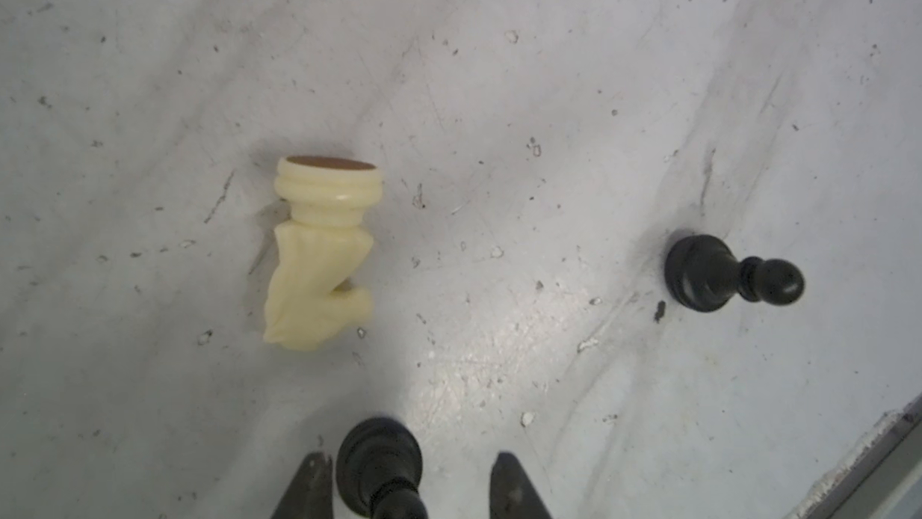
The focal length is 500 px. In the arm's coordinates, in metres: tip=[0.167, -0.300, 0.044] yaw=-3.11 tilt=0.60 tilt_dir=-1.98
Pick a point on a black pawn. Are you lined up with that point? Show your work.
Black pawn: at (377, 461)
Spot straight below the gripper: (373, 429)
Gap right in the image ≈ 0.000 m
Gap up in the image ≈ -0.004 m
Image right, in the arm's axes = (cos(yaw), sin(yaw)) = (cos(-3.11), sin(-3.11)) = (-1.000, -0.032)
Image up, in the arm's axes = (-sin(yaw), cos(yaw)) = (0.032, -1.000)
Move = gap right × image right + gap up × image up = 0.000 × (-1.000, -0.032) + (-0.004) × (0.032, -1.000) = (0.000, 0.004) m
New position = tip + move = (0.167, -0.300) + (0.000, 0.004) = (0.167, -0.296) m
Length of the move = √(0.000² + 0.004²) = 0.004 m
Lined up (within 0.02 m)? 0.004 < 0.02, so yes
